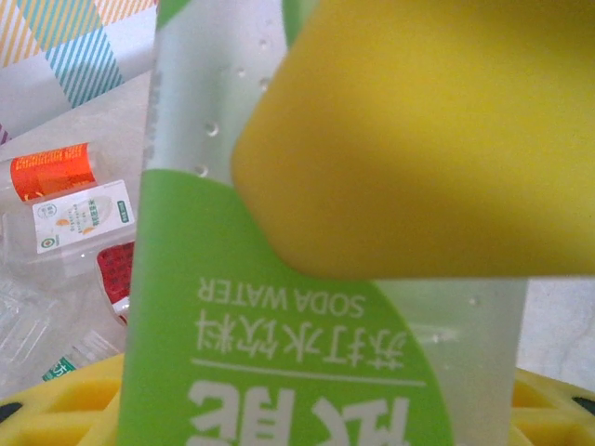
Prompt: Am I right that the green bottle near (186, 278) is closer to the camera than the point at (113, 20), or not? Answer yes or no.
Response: yes

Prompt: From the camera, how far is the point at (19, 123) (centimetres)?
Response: Approximately 47.6 cm.

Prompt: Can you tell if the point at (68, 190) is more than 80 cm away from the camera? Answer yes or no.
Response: no

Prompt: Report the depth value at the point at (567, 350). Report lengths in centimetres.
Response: It's roughly 35.4 cm from the lens.

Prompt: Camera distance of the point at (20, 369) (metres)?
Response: Approximately 0.278 m.

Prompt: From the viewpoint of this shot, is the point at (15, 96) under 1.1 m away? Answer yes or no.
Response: yes

